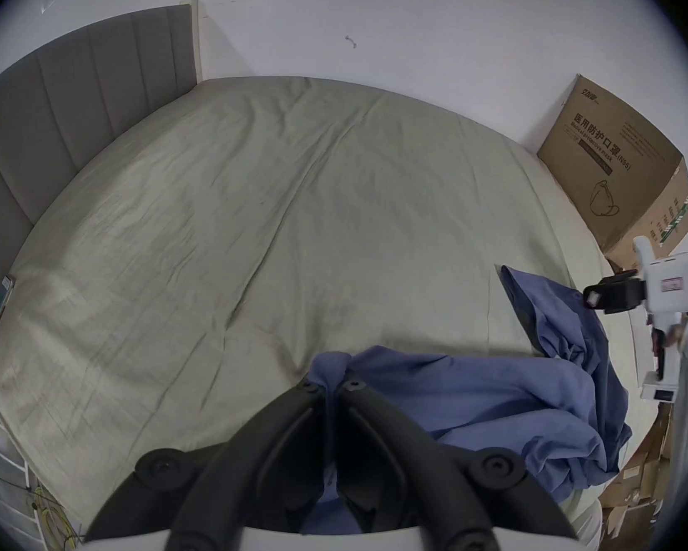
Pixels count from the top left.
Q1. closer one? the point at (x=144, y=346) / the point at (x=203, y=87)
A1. Between the point at (x=144, y=346) and the point at (x=203, y=87), the one closer to the camera is the point at (x=144, y=346).

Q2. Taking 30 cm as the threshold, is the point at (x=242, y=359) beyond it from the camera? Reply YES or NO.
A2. NO

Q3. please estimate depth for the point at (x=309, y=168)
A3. The picture puts the point at (x=309, y=168) at a depth of 32.2 cm.

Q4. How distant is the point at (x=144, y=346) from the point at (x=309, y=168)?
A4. The straight-line distance between the point at (x=309, y=168) and the point at (x=144, y=346) is 30.5 cm.

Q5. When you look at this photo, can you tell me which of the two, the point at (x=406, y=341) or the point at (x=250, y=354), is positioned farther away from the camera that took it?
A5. Between the point at (x=406, y=341) and the point at (x=250, y=354), the one lying at greater depth is the point at (x=406, y=341).

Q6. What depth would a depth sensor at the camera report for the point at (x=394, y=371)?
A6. From where the picture was taken, the point at (x=394, y=371) is about 17.6 cm away.

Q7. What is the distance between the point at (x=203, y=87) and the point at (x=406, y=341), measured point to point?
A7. In the real scene, the point at (x=203, y=87) and the point at (x=406, y=341) are separated by 97.5 cm, point to point.

